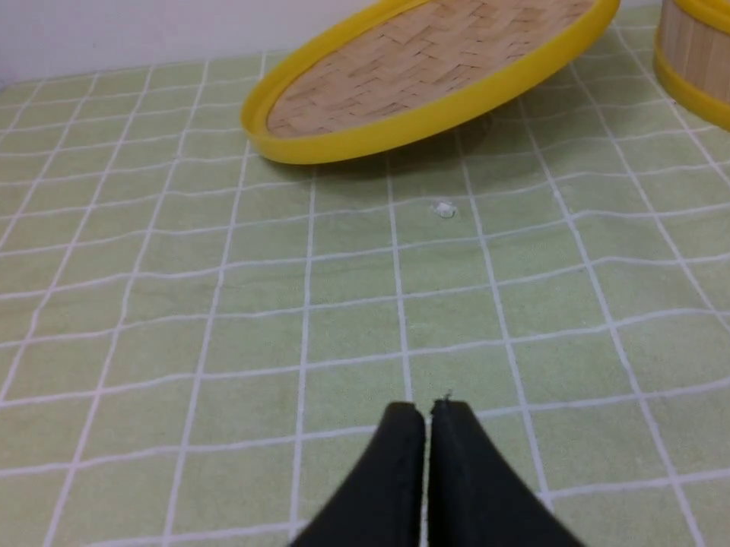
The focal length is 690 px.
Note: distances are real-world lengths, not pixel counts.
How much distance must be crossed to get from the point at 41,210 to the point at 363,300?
0.762 feet

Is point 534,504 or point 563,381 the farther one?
point 563,381

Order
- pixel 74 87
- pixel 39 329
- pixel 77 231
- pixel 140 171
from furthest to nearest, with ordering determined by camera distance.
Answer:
pixel 74 87, pixel 140 171, pixel 77 231, pixel 39 329

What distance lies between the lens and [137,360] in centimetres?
33.6

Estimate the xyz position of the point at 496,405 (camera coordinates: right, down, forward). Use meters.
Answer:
(0.055, 0.056, 0.286)

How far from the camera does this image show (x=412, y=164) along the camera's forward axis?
43.6 cm

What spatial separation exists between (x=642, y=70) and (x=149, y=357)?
1.267 feet

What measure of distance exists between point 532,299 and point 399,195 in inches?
4.67

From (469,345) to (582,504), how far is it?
90 millimetres

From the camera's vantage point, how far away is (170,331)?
34.8 centimetres

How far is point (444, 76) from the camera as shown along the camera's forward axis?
1.557 ft

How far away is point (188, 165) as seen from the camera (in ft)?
1.543

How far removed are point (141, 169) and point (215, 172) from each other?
0.052m

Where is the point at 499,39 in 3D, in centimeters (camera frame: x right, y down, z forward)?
(9.3, -16.2, 47.2)

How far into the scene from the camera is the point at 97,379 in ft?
1.081

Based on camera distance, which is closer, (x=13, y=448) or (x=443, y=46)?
(x=13, y=448)

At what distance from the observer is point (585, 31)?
1.194 ft

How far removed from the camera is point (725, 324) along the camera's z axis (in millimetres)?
299

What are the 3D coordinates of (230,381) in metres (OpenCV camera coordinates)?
(-0.061, 0.049, 0.317)

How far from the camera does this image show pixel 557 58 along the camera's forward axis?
1.171 ft

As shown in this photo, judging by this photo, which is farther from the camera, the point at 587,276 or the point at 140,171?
the point at 140,171

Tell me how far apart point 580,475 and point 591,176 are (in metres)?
0.203

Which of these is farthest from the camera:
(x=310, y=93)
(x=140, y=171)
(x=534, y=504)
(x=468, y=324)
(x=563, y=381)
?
(x=310, y=93)
